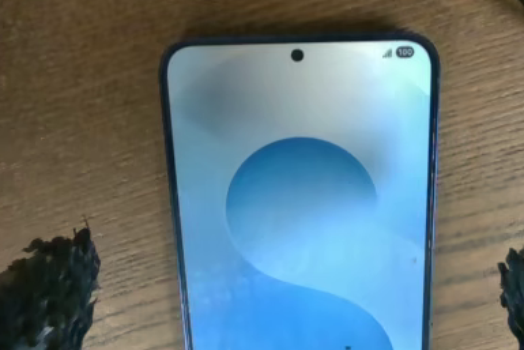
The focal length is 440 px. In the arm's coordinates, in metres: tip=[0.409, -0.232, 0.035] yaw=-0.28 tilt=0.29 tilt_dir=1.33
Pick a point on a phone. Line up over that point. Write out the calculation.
Phone: at (300, 115)
Spot straight below the gripper: (306, 206)
Error right in the image ≈ -0.002 m
Error up in the image ≈ 0.028 m
Image right, in the arm's axes = (cos(yaw), sin(yaw)) = (cos(-0.28), sin(-0.28)) = (0.961, -0.276)
Image up, in the arm's axes = (-sin(yaw), cos(yaw)) = (0.276, 0.961)
Move = error right × image right + error up × image up = -0.002 × (0.961, -0.276) + 0.028 × (0.276, 0.961) = (0.006, 0.027) m
Goal = tip + move = (0.409, -0.232) + (0.006, 0.027) = (0.415, -0.205) m
Distance to move = √(0.006² + 0.027²) = 0.028 m
Lined up before moving (within 0.02 m)? 0.028 ≥ 0.02, so no
